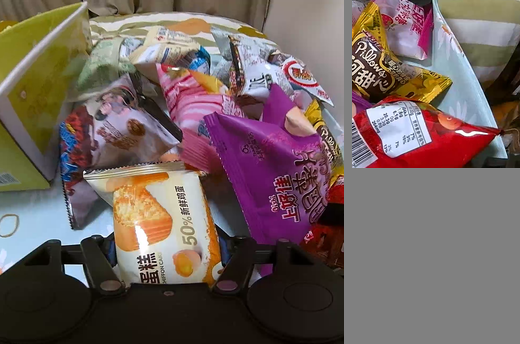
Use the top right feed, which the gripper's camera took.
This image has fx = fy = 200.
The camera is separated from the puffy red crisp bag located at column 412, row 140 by 8.9 cm.
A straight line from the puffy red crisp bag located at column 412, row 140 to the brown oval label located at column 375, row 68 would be 8.6 cm long.
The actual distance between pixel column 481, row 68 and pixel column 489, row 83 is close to 11.0 cm.
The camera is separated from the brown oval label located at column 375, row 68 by 15.6 cm.
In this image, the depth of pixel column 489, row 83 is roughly 67.7 cm.
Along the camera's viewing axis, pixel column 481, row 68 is 58.9 cm out.
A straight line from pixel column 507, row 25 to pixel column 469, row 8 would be 11.8 cm long.
